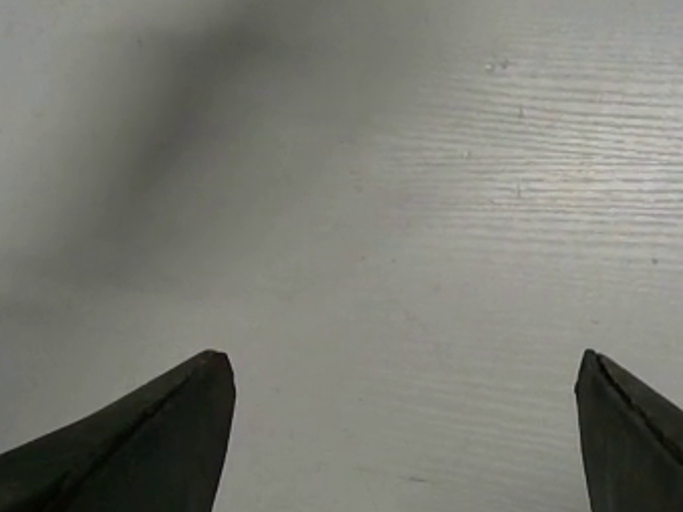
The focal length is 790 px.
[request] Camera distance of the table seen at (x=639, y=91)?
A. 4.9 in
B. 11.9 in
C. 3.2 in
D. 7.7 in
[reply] B
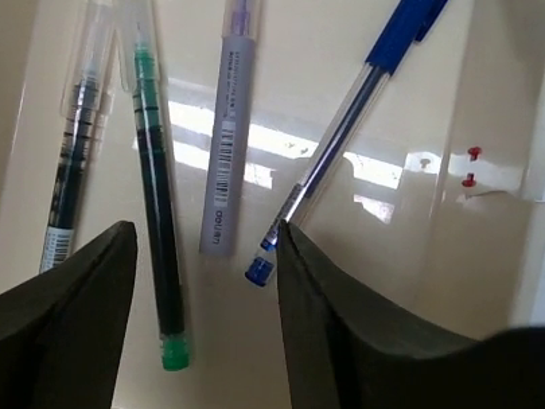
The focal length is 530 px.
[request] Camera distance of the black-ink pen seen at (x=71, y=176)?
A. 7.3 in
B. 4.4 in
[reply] A
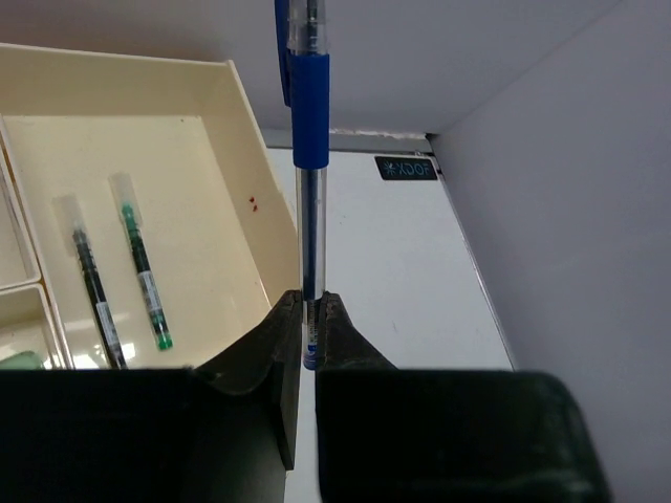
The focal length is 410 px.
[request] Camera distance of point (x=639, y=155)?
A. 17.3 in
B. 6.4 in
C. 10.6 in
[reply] A
